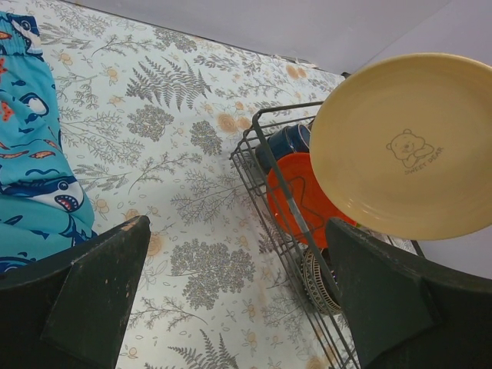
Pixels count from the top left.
From what you can see on screen, is the yellow-orange plate at [402, 132] up or down from the red-orange plate at [317, 209]? Up.
Imagine someone sliding the red-orange plate at [317, 209] over to the yellow-orange plate at [402, 132]. Right or left, in the image? Right.
Depth from the camera, the yellow-orange plate at [402, 132] as reference: is the dark blue mug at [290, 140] farther or closer? Farther.
The gripper won't move. Which way, right or left in this image, does the dark blue mug have to travel to get in line with it? Left.
If someone dragged the red-orange plate at [317, 209] to the yellow-orange plate at [402, 132], would that drag bring the object closer to the camera or farther from it? Closer.
Image-space vertical direction of the red-orange plate at [317, 209] relative to the dark blue mug: up or down? Down.
